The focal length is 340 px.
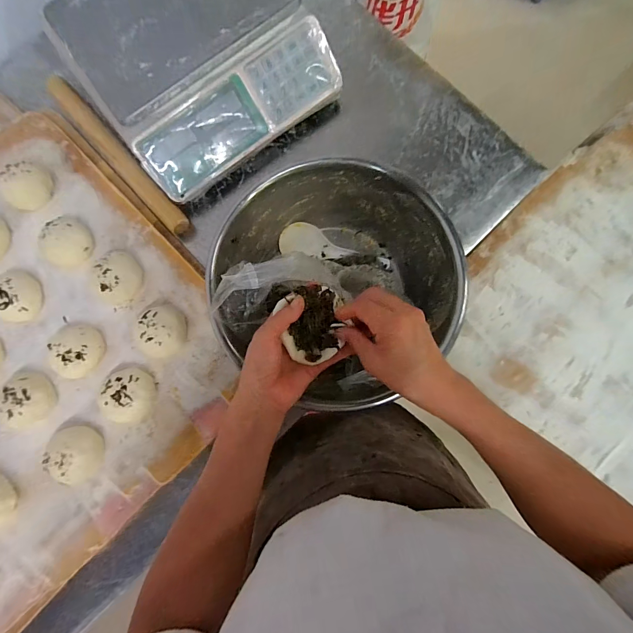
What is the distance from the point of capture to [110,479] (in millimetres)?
478

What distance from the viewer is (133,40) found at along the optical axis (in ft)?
1.570

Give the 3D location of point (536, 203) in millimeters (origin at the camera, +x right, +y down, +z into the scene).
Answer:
(388, -200, 606)

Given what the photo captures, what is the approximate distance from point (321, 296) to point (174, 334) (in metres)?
0.238

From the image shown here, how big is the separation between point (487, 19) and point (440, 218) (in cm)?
184.2

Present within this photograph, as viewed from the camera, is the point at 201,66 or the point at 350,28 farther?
the point at 350,28

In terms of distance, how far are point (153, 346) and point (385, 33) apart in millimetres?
636

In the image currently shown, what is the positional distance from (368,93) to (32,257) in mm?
604

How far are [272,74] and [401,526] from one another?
0.593 m

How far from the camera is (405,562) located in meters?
0.239

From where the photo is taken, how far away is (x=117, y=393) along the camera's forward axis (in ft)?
1.504

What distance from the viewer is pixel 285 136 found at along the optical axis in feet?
1.869

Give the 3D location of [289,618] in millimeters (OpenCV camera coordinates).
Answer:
(-17, 191, 211)

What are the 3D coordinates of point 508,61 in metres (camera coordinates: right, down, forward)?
(0.927, -1.233, 1.661)

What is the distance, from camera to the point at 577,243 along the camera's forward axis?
59.0cm

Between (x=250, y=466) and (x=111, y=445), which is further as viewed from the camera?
(x=111, y=445)

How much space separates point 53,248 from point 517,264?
739 mm

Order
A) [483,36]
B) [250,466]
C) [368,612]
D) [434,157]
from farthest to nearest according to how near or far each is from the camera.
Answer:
[483,36] > [434,157] > [250,466] > [368,612]

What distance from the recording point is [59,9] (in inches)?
19.14

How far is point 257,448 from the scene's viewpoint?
0.328 metres

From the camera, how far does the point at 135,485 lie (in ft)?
1.583

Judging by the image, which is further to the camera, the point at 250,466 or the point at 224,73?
the point at 224,73

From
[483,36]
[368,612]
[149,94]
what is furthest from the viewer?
[483,36]
